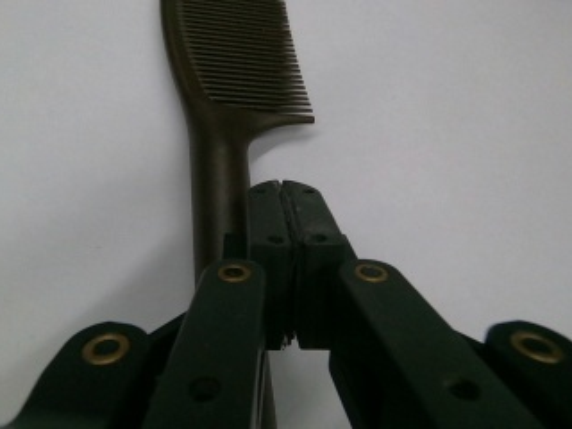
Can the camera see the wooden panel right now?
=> No.
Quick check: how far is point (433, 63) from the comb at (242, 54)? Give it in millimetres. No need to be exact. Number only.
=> 85
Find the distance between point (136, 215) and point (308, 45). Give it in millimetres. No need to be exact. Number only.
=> 99
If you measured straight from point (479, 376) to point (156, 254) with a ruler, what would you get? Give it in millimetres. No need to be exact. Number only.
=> 94
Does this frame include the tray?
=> No.
